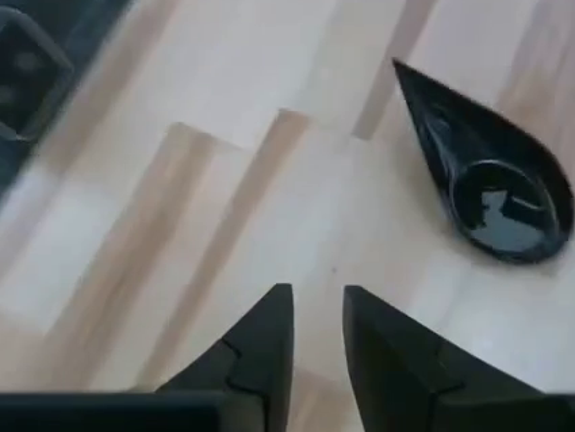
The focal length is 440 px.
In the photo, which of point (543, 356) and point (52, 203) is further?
point (52, 203)

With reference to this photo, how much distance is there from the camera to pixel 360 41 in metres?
0.215

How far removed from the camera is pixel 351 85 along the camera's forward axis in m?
0.207

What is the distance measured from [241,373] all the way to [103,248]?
0.150m

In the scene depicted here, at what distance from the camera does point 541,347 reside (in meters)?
0.166

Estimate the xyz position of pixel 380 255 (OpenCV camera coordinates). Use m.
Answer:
(0.038, 0.016, 0.182)

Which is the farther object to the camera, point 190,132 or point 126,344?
point 190,132

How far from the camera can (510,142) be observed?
181mm

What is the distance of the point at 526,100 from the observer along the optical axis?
19.8cm

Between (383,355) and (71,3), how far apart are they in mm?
223

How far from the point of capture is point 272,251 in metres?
0.186

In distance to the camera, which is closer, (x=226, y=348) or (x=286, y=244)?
(x=226, y=348)

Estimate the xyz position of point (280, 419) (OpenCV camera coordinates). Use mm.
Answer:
(-1, 35, 74)

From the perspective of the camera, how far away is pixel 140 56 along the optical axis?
222mm

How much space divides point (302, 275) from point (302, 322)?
19 millimetres

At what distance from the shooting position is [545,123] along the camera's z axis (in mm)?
194

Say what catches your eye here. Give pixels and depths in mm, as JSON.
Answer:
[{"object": "teardrop plate", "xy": [491, 184], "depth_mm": 179}]

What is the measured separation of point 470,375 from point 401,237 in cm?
12.4
